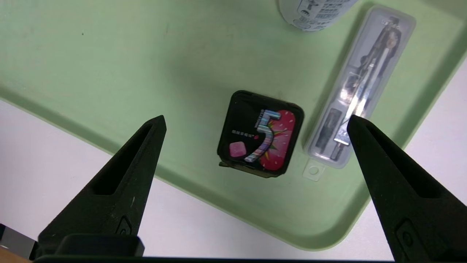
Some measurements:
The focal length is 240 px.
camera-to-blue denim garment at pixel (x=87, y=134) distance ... not in this picture
case (x, y) ... (x=359, y=85)
